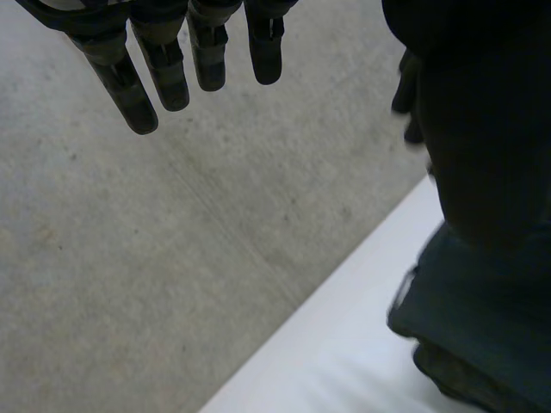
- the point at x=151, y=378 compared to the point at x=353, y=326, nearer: the point at x=353, y=326
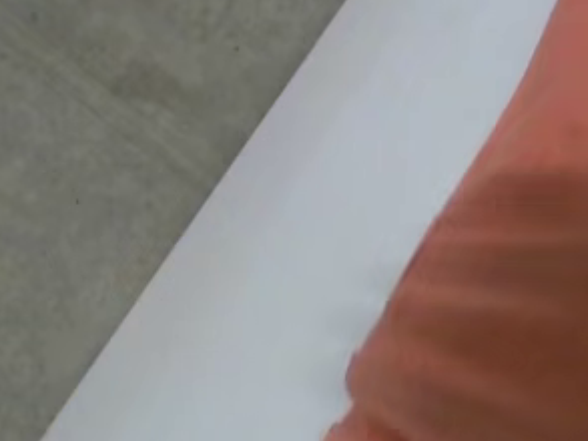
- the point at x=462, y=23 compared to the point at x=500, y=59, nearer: the point at x=500, y=59
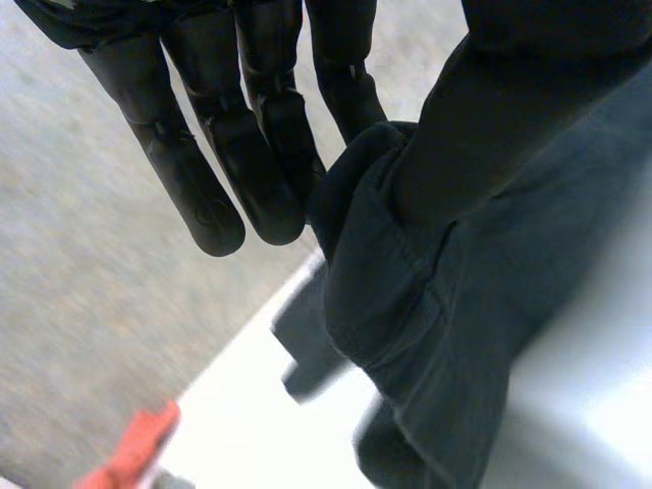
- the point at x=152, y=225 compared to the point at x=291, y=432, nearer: the point at x=291, y=432
